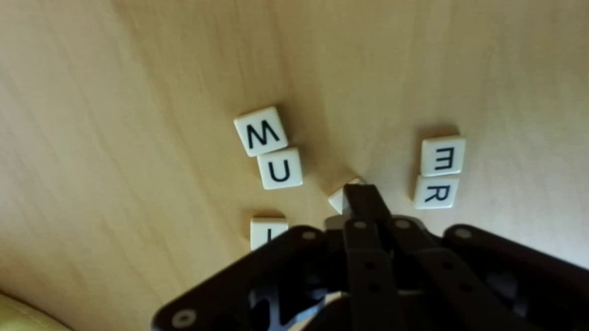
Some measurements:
> How far off is point (115, 95) from whoever took this picture (cm)? Spell it out.
fifteen centimetres
> For this image, is point (433, 241) less than 29 centimetres away from the camera? (Y/N)
Y
> Does point (11, 114) lie farther from the camera than point (497, 280)? (Y/N)
Y
> Compute the depth of point (283, 39) in camera coordinates. Measure in cm. Spell it out.
fourteen centimetres
> What's the range from the camera to point (586, 18) (cm)? Spell it out.
fourteen centimetres
> Is point (509, 78) more than 6 centimetres from where the picture was taken? (Y/N)
Y
